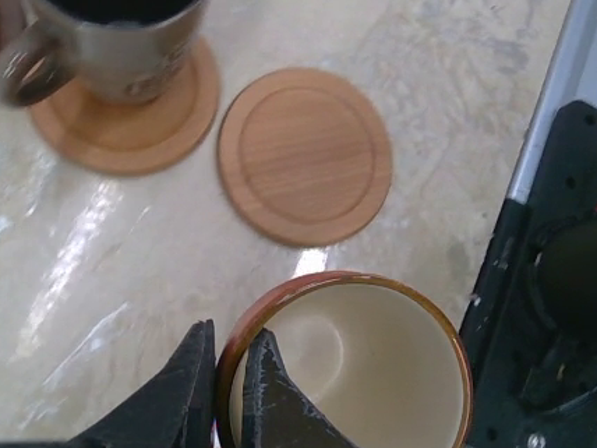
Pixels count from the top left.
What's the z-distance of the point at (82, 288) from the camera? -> around 236 mm
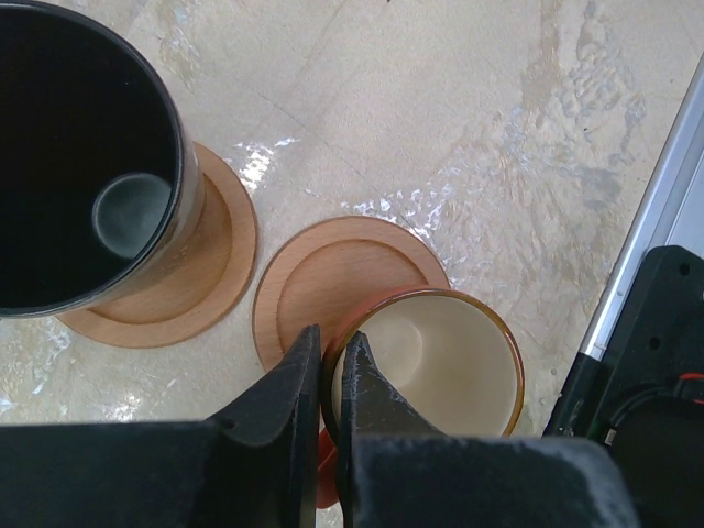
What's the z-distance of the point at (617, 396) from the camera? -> around 205 mm
